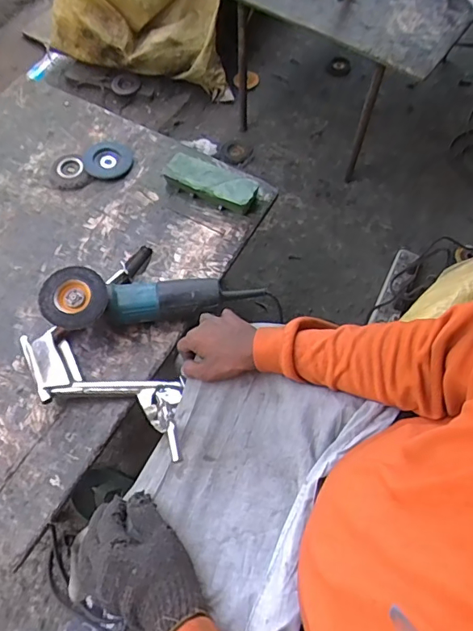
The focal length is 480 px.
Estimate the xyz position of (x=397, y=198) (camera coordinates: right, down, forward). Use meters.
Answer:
(0.470, -0.340, 1.389)

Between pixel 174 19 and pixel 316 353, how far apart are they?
1.36 meters

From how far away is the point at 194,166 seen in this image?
3.029ft

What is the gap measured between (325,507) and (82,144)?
859 mm

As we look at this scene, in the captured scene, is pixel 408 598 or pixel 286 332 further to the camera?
pixel 286 332

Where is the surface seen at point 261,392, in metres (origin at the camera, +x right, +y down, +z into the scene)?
(0.033, 0.102, 0.629)

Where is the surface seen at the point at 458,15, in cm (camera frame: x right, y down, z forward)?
(49.8, -67.1, 106.7)

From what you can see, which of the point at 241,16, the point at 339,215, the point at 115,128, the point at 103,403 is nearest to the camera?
the point at 103,403

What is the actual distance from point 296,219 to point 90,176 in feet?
2.09

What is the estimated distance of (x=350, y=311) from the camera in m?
1.27

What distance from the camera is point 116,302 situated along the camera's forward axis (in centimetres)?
76.1

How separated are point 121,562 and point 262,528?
15.7cm

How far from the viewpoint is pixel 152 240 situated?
901mm

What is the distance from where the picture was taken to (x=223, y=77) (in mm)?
1543

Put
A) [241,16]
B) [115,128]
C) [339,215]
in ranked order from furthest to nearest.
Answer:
[339,215], [241,16], [115,128]

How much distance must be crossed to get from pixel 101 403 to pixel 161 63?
46.73 inches

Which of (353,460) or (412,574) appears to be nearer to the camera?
(412,574)

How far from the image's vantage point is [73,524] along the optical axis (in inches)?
39.97

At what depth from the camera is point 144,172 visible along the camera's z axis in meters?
0.96

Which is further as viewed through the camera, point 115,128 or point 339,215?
point 339,215

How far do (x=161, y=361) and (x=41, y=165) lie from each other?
50.0cm

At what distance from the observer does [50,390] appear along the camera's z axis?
2.332 feet

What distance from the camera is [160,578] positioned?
1.611 feet
